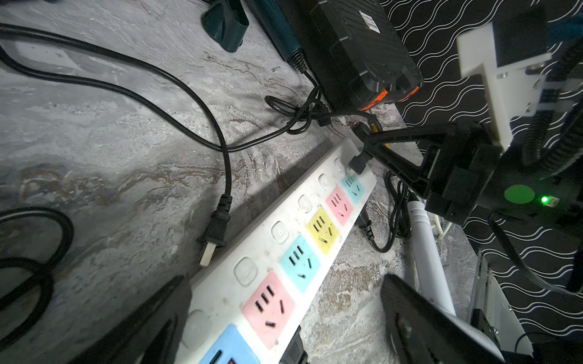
1. From the camera's view, to sweep the plug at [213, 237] away from the gripper, do you sweep to the left?
Options: yes | no
yes
2. From the camera's view, which side of the plug, right or left, is nearer to the gripper?
Options: left | right
right
